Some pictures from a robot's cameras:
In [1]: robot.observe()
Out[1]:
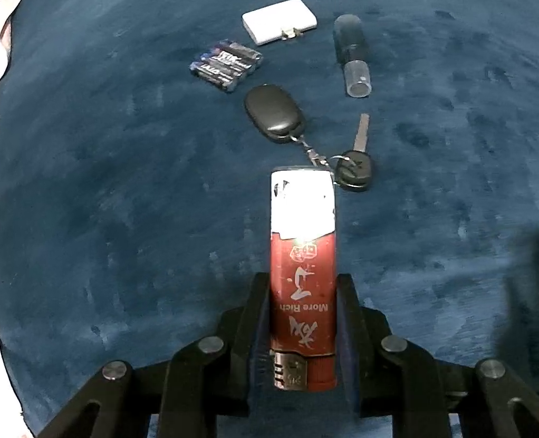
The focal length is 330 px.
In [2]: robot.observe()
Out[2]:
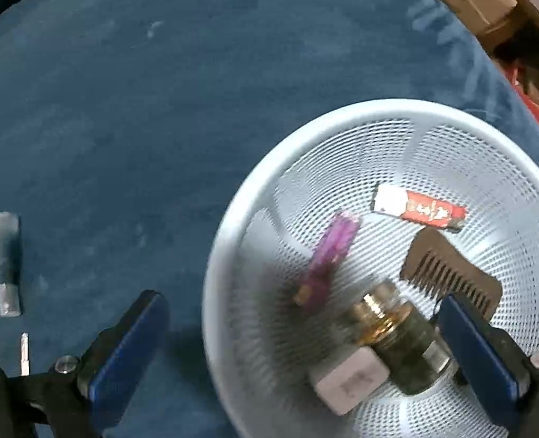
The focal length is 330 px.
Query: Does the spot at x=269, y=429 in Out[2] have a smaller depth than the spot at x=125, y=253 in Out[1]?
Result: yep
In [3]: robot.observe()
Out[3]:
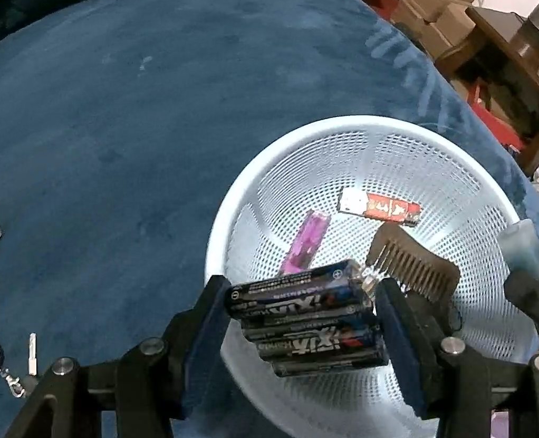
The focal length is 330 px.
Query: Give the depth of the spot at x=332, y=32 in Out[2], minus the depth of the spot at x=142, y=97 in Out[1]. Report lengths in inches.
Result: 1.9 inches
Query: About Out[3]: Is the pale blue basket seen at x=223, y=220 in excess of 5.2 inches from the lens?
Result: yep
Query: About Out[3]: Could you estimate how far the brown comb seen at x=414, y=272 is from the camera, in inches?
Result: about 10.4 inches
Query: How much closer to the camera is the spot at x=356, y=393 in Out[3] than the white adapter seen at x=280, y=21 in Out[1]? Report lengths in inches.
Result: 1.6 inches
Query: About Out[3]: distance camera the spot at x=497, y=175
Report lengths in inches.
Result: about 13.1 inches
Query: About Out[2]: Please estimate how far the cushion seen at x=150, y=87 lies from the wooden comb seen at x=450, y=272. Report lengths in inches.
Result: about 12.3 inches
